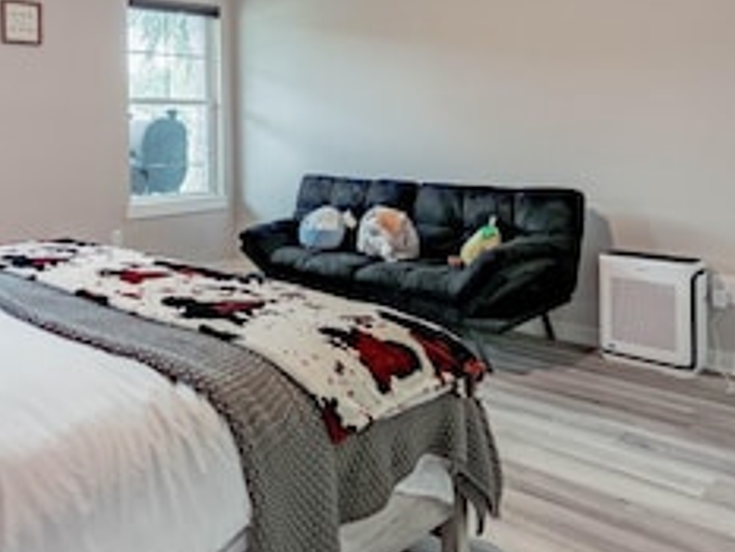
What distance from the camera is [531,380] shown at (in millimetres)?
3770

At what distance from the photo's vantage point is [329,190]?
4888 millimetres

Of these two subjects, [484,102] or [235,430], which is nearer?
[235,430]

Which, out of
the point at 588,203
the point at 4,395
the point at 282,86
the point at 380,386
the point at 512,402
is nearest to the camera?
the point at 4,395

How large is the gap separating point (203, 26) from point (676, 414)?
12.9 ft

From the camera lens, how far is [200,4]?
5149 mm

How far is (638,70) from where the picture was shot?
4.00 metres

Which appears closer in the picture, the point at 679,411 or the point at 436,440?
the point at 436,440

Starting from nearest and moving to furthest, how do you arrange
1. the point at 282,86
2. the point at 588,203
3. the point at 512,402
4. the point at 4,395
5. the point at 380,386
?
1. the point at 4,395
2. the point at 380,386
3. the point at 512,402
4. the point at 588,203
5. the point at 282,86

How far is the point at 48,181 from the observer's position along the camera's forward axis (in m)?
4.28

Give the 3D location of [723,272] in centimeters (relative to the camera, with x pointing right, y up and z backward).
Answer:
(156, 8, -396)

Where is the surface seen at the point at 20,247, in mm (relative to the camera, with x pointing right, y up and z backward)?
(-1436, 108, -2825)

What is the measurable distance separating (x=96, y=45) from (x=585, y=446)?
139 inches

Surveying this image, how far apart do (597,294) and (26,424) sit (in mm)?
3452

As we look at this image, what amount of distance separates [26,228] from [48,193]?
0.85 feet

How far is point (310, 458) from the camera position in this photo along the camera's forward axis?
1.66m

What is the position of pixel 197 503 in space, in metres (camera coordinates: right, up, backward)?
(-0.34, -0.41, -1.44)

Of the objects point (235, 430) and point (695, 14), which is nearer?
point (235, 430)

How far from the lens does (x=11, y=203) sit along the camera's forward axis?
4093 mm

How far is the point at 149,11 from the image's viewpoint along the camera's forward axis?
4.88m

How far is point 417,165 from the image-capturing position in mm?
4809

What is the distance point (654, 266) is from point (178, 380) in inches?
113

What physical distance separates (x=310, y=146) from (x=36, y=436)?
4168 mm
